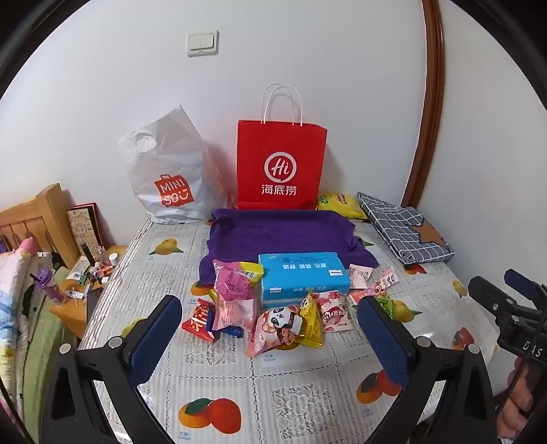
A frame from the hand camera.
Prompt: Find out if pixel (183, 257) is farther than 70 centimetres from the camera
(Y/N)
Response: N

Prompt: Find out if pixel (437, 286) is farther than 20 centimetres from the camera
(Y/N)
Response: Y

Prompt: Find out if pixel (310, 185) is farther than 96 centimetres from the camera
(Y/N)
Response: N

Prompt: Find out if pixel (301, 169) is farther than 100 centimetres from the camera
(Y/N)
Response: N

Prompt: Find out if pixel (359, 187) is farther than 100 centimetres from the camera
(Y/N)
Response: N

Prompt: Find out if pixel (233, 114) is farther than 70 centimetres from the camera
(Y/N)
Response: N

